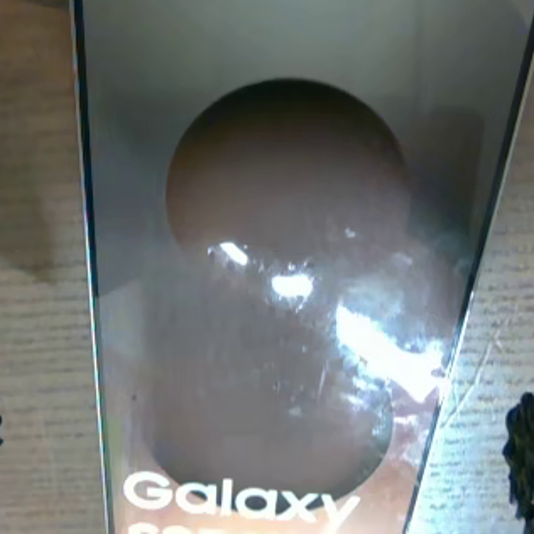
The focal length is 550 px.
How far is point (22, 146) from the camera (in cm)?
10.9
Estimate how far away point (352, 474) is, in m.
0.129
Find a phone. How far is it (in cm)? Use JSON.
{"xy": [306, 53], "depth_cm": 9.1}
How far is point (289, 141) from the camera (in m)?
0.097
